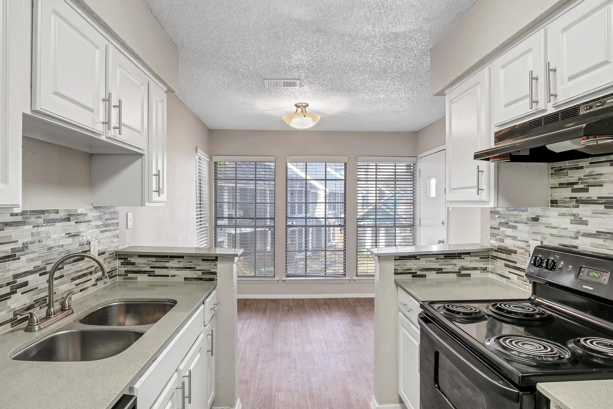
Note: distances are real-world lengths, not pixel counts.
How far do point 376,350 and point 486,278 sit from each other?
88 centimetres

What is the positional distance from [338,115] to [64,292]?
10.7ft

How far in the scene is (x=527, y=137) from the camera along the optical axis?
1.35 m

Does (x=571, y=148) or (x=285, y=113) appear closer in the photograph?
(x=571, y=148)

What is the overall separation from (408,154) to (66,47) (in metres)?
4.54

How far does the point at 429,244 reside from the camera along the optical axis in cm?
466

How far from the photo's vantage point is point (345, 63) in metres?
2.60

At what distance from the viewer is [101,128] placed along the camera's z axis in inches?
55.0

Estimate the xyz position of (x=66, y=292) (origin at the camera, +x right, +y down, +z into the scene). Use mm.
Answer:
(-1197, 439, 1716)

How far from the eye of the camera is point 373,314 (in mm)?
4281

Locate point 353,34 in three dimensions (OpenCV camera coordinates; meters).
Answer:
(0.29, -1.07, 2.17)

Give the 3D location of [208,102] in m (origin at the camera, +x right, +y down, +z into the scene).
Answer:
(-1.03, -1.07, 3.62)

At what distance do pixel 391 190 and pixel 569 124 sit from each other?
13.0 ft

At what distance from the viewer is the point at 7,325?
1.35m

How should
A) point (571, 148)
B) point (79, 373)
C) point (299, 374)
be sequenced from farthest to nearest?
1. point (299, 374)
2. point (571, 148)
3. point (79, 373)

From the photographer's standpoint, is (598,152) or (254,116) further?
(254,116)

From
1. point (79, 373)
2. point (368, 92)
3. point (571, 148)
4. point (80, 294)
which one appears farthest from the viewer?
point (368, 92)

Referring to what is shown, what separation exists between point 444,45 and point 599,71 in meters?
1.19

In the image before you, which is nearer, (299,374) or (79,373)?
(79,373)

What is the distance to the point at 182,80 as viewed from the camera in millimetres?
2975

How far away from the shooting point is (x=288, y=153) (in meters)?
4.97

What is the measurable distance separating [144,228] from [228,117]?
2.01m

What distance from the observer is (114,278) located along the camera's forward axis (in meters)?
2.17
